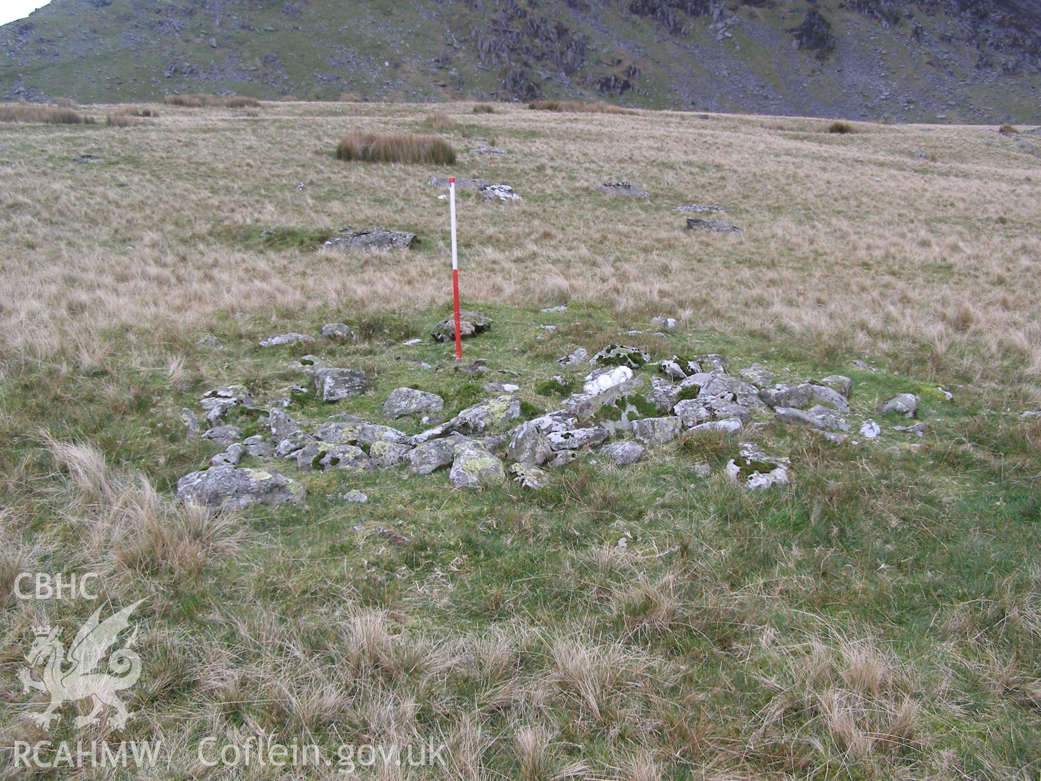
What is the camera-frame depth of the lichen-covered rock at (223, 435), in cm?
508.8
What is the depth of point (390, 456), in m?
4.812
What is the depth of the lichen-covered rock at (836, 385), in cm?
628.9
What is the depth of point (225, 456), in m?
4.676
